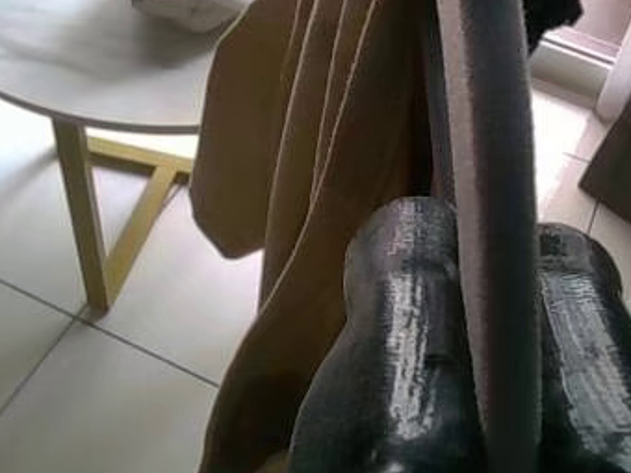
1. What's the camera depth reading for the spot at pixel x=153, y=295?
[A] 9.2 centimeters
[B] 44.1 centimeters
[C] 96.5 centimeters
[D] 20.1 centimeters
C
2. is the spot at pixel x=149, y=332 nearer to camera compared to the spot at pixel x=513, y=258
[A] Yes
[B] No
B
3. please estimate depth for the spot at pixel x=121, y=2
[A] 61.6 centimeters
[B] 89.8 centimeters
A
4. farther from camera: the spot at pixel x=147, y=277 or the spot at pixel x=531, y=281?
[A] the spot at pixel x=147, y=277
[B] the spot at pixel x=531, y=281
A
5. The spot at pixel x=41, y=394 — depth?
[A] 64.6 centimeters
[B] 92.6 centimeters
B
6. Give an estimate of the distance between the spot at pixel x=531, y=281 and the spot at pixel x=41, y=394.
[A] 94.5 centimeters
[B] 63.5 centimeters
A
